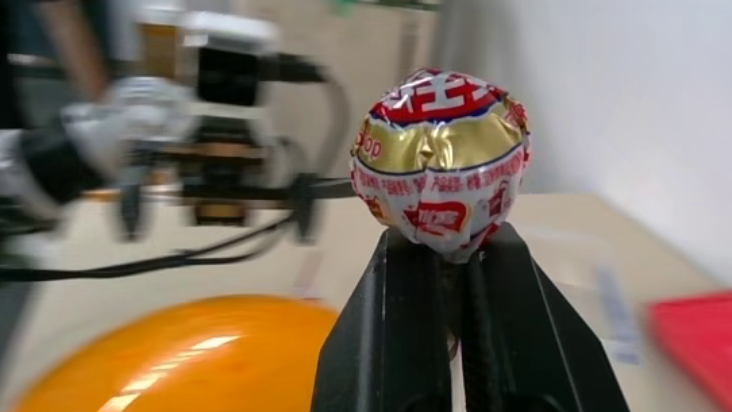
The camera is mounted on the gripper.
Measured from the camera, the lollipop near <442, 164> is 0.068 m away.
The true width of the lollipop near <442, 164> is 0.024 m.
